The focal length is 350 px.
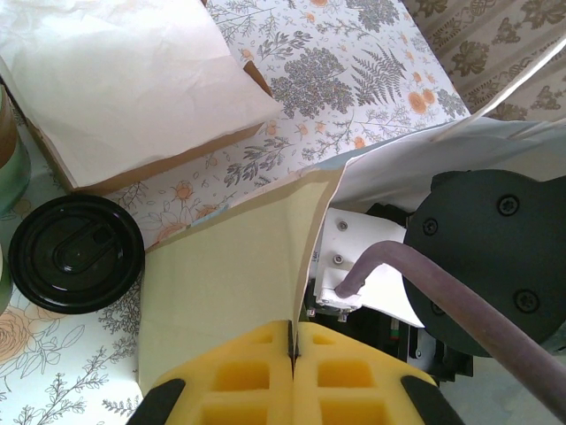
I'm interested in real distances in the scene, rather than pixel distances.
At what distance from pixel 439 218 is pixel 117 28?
13.20 inches

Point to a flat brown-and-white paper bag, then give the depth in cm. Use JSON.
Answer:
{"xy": [124, 80], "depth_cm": 30.5}

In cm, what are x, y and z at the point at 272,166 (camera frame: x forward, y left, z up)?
(40.9, 1.6, 5.6)

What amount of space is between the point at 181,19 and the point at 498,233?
36.4 centimetres

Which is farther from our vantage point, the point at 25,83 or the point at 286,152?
the point at 286,152

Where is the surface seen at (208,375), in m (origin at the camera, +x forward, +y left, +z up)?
(0.066, 0.015, -0.031)

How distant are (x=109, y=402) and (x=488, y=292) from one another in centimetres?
29.3

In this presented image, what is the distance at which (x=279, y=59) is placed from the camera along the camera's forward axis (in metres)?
0.460

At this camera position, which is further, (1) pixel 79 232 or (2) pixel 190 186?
(2) pixel 190 186

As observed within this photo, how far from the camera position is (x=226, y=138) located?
1.173 ft

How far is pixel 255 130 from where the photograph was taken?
39.2 centimetres

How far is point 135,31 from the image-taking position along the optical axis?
0.323 m

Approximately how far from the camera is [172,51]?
33.6cm

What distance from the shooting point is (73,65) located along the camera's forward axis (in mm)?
288

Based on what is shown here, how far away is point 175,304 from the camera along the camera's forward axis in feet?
0.701

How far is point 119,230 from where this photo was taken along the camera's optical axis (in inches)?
11.36

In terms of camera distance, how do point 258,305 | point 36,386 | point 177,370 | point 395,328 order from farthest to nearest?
1. point 36,386
2. point 395,328
3. point 258,305
4. point 177,370
